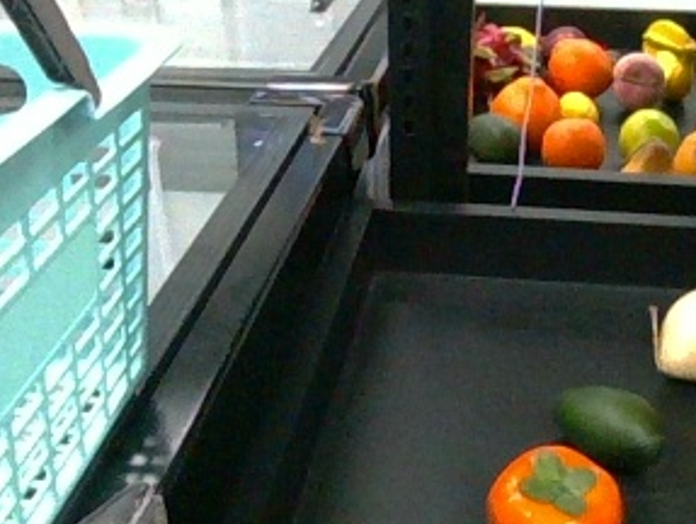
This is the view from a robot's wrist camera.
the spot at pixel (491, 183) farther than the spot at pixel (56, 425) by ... 57cm.
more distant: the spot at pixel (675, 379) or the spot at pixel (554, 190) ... The spot at pixel (554, 190).
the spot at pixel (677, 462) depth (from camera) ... 71cm.
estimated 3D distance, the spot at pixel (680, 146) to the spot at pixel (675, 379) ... 46cm.
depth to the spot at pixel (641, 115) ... 123cm.
